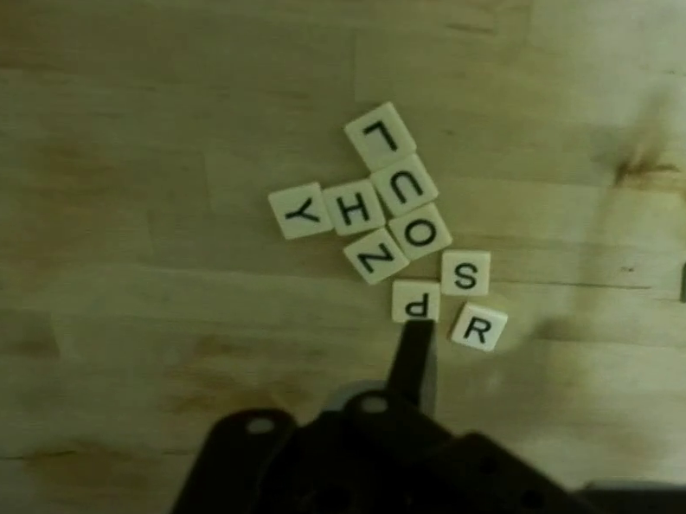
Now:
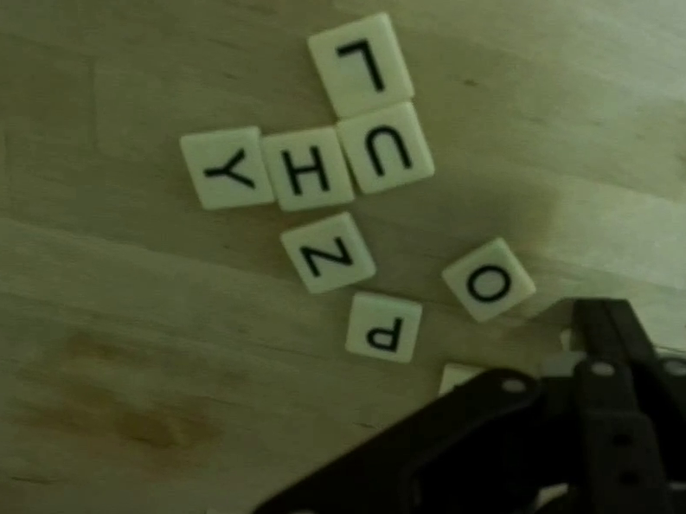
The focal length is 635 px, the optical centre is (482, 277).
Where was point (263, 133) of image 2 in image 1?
[322, 187]
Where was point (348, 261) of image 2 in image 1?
[390, 258]
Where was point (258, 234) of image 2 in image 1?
[323, 251]
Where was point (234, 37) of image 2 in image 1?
[294, 128]
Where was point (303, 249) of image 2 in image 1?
[359, 255]
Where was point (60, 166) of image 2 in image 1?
[187, 227]
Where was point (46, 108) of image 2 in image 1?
[175, 191]
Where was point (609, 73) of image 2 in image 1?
[538, 113]
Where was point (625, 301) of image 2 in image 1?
[577, 258]
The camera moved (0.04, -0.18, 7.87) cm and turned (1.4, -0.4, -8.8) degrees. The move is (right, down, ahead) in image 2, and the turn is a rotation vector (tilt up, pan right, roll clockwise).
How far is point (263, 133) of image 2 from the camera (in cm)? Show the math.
Match in image 1: (322, 187)
Lens distortion: small
With the camera's turn undone = (322, 187) rotated by (-1.4, 0.4, 8.8) degrees = (342, 180)
Disparity in x = 342 − 263 = 79 px
Pixels from centre = 342 − 482 = -140 px
Depth = (focal length × move right − pixels from centre × move ahead) ÷ disparity = (635 × 0.04 − (-140) × 7.87) ÷ 79 = (25.4 − (-1101.8)) ÷ 79 = 1127.2 ÷ 79 = 14.3 cm
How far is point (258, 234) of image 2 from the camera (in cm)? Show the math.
Match in image 1: (323, 251)
Lens distortion: small
With the camera's turn undone = (323, 251) rotated by (-1.4, 0.4, 8.8) degrees = (333, 243)
Disparity in x = 333 − 258 = 75 px
Pixels from centre = 333 − 482 = -149 px
Depth = (focal length × move right − pixels from centre × move ahead) ÷ disparity = (635 × 0.04 − (-149) × 7.87) ÷ 75 = (25.4 − (-1172.63)) ÷ 75 = 1198.03 ÷ 75 = 16.0 cm
